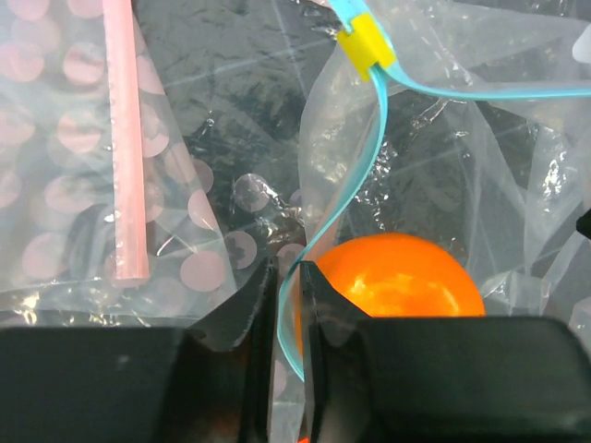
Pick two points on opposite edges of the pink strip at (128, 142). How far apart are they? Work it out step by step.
True size ≈ 1.8 cm
Edge pixels: (111, 143), (142, 142)
Size in pixels = sqrt((142 - 111)^2 + (143 - 142)^2) = 31 px
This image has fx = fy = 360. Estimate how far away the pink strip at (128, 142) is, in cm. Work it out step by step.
Depth = focal length * true size / size in pixels = 360 * 1.8 / 31 = 20.9 cm
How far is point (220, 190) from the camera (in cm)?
24.6
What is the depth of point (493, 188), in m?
0.29
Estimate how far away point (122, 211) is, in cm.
21.0
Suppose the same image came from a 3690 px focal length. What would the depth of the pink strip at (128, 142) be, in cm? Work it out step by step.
Depth = focal length * true size / size in pixels = 3690 * 1.8 / 31 = 214.3 cm
